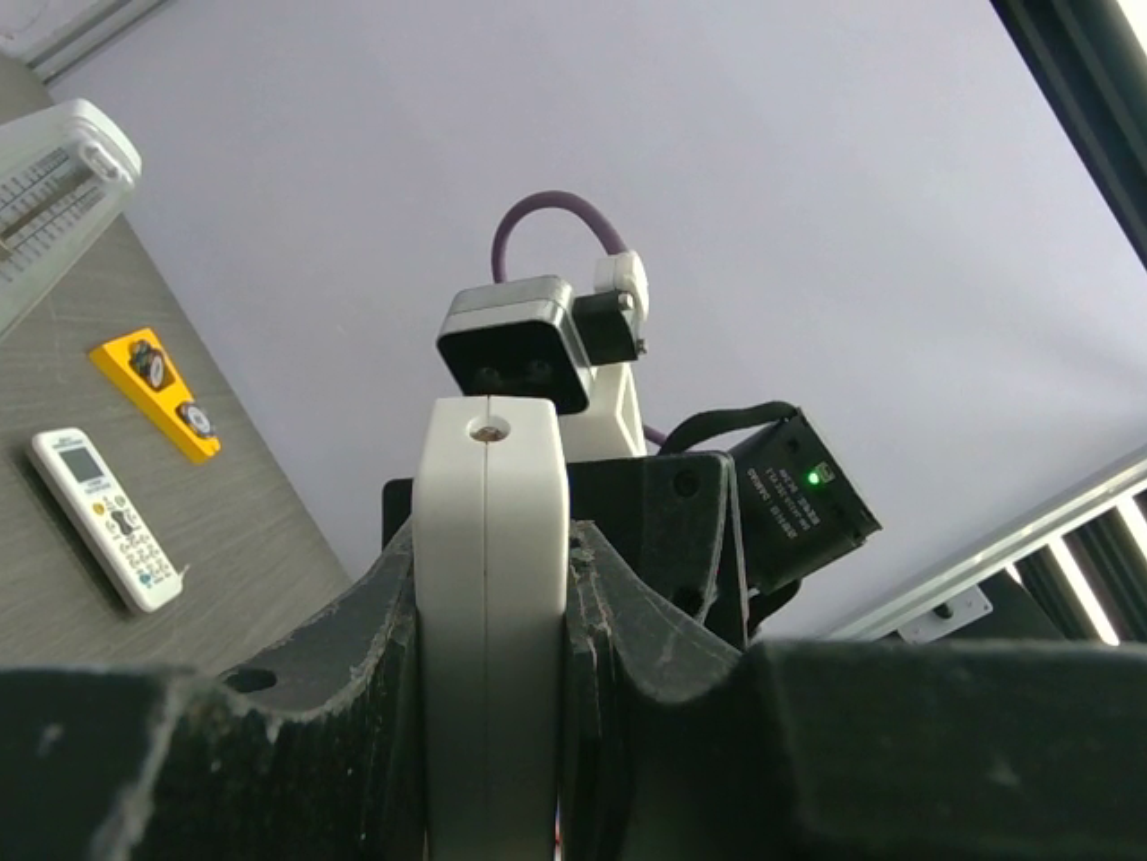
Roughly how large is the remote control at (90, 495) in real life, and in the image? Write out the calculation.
Actual size ~ 13.0 cm
Opposite edges: (48, 431), (162, 603)
Apparent size = sqrt((162 - 48)**2 + (603 - 431)**2) = 206 px
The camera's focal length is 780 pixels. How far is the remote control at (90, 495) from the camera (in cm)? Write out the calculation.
Distance from the camera = focal length * actual size / apparent size = 780 * 13.0 / 206 = 49.2 cm
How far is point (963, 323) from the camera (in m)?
0.844
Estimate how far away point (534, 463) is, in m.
0.098
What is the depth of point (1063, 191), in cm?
82.8
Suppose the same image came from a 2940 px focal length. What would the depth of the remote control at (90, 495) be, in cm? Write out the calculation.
Distance from the camera = focal length * actual size / apparent size = 2940 * 13.0 / 206 = 185.5 cm
